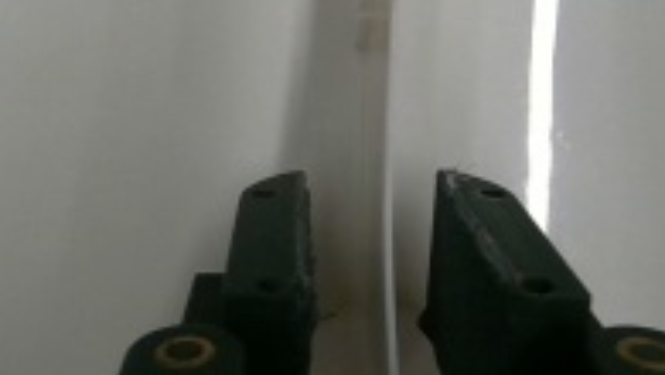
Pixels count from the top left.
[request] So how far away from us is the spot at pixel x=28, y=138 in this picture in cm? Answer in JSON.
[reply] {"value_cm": 16.1}
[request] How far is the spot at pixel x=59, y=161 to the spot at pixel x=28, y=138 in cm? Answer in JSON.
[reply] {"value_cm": 0.8}
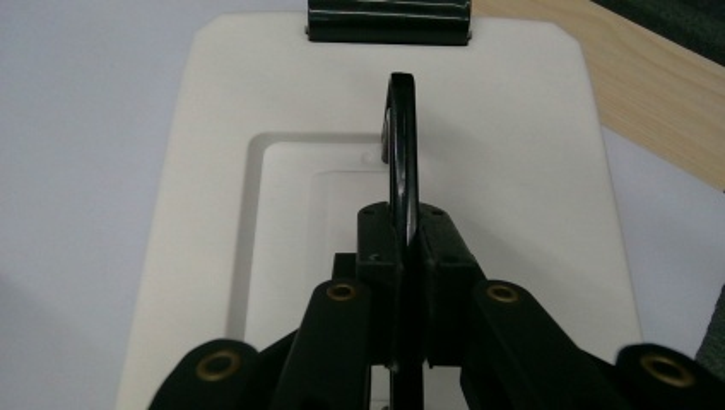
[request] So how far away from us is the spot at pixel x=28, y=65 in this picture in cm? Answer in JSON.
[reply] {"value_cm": 18.5}
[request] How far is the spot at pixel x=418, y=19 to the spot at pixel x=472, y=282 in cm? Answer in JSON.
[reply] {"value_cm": 13.2}
